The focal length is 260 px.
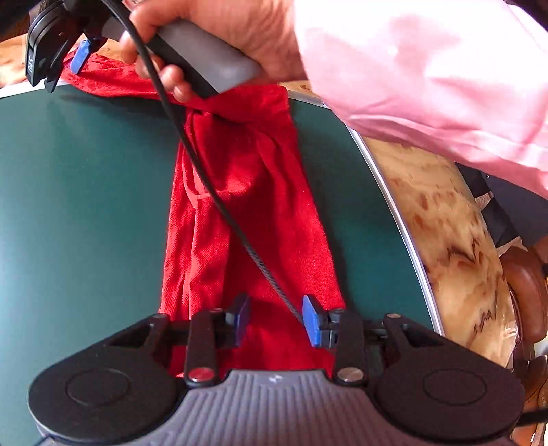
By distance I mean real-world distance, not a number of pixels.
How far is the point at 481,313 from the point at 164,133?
56.8cm

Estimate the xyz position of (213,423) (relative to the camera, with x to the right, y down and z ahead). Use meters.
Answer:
(-0.013, 0.039, 0.041)

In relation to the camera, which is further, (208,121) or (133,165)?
(208,121)

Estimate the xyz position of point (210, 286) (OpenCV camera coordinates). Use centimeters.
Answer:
(-4.1, 3.2, 15.2)

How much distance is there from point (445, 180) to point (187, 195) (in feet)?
1.93

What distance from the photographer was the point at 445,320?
0.935ft

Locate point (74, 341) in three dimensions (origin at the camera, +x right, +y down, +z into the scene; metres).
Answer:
(-0.122, 0.064, 0.107)

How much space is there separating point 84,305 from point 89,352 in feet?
0.29

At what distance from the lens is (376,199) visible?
29.7 cm

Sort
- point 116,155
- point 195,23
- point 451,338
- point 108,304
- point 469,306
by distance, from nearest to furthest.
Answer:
point 195,23, point 108,304, point 116,155, point 451,338, point 469,306

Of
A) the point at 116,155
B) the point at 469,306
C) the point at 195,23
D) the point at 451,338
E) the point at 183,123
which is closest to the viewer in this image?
the point at 195,23

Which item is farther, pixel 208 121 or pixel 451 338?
pixel 451 338

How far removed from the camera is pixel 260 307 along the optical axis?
0.17 meters

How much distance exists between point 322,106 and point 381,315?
297mm

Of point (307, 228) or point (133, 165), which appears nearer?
point (133, 165)

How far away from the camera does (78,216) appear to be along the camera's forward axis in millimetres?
138

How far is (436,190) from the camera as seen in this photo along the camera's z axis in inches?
17.61

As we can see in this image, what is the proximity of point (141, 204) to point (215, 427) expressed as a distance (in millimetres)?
162

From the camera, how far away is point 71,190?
14.1cm

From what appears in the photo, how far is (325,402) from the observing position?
0.160 feet

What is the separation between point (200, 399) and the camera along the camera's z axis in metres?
0.05

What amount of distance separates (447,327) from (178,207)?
0.36m

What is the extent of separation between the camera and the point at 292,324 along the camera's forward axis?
0.564ft
